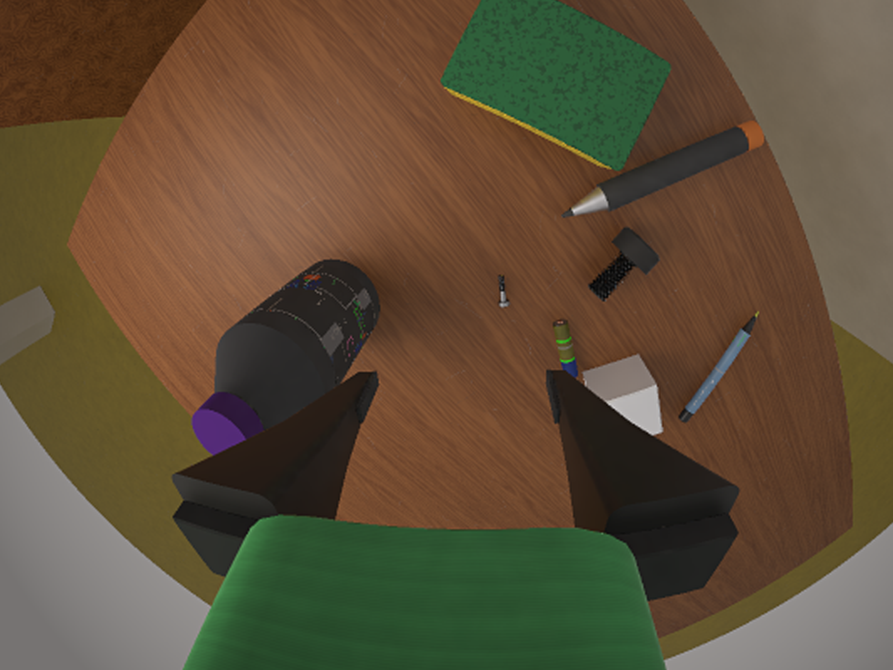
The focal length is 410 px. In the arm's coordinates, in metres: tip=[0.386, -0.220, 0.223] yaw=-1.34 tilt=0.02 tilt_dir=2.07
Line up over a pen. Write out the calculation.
Pen: pixel (717, 371)
Where the gripper would land: (479, 255)
Error right in the image ≈ 0.183 m
Error up in the image ≈ -0.092 m
Image right, in the arm's axes = (cos(yaw), sin(yaw)) = (cos(-1.34), sin(-1.34)) = (0.229, -0.973)
Image up, in the arm's axes = (-sin(yaw), cos(yaw)) = (0.973, 0.229)
Move = error right × image right + error up × image up = 0.183 × (0.229, -0.973) + (-0.092) × (0.973, 0.229) = (-0.048, -0.199) m
Target = tip + move = (0.386, -0.220) + (-0.048, -0.199) = (0.338, -0.419) m
Distance to move = √((-0.048)² + (-0.199)²) = 0.205 m
Already lined up (within 0.02 m)? 0.205 ≥ 0.02, so no
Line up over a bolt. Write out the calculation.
Bolt: pixel (501, 292)
Where the gripper would land: (479, 255)
Error right in the image ≈ 0.014 m
Error up in the image ≈ -0.023 m
Image right, in the arm's axes = (cos(yaw), sin(yaw)) = (cos(-1.34), sin(-1.34)) = (0.229, -0.973)
Image up, in the arm's axes = (-sin(yaw), cos(yaw)) = (0.973, 0.229)
Move = error right × image right + error up × image up = 0.014 × (0.229, -0.973) + (-0.023) × (0.973, 0.229) = (-0.019, -0.019) m
Target = tip + move = (0.386, -0.220) + (-0.019, -0.019) = (0.367, -0.239) m
Distance to move = √((-0.019)² + (-0.019)²) = 0.027 m
Already lined up (within 0.02 m)? 0.027 ≥ 0.02, so no
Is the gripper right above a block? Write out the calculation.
Block: pixel (629, 391)
Where the gripper would land: (479, 255)
Error right in the image ≈ 0.096 m
Error up in the image ≈ -0.081 m
Image right, in the arm's axes = (cos(yaw), sin(yaw)) = (cos(-1.34), sin(-1.34)) = (0.229, -0.973)
Image up, in the arm's axes = (-sin(yaw), cos(yaw)) = (0.973, 0.229)
Move = error right × image right + error up × image up = 0.096 × (0.229, -0.973) + (-0.081) × (0.973, 0.229) = (-0.057, -0.112) m
Target = tip + move = (0.386, -0.220) + (-0.057, -0.112) = (0.329, -0.332) m
Distance to move = √((-0.057)² + (-0.112)²) = 0.126 m
Lined up (within 0.02 m)? 0.126 ≥ 0.02, so no
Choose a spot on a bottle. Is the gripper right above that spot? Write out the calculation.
Bottle: pixel (287, 352)
Where the gripper would land: (479, 255)
Error right in the image ≈ -0.081 m
Error up in the image ≈ -0.012 m
Image right, in the arm's axes = (cos(yaw), sin(yaw)) = (cos(-1.34), sin(-1.34)) = (0.229, -0.973)
Image up, in the arm's axes = (-sin(yaw), cos(yaw)) = (0.973, 0.229)
Move = error right × image right + error up × image up = -0.081 × (0.229, -0.973) + (-0.012) × (0.973, 0.229) = (-0.030, 0.076) m
Target = tip + move = (0.386, -0.220) + (-0.030, 0.076) = (0.356, -0.144) m
Distance to move = √((-0.030)² + 0.076²) = 0.082 m
Lined up (within 0.02 m)? 0.082 ≥ 0.02, so no
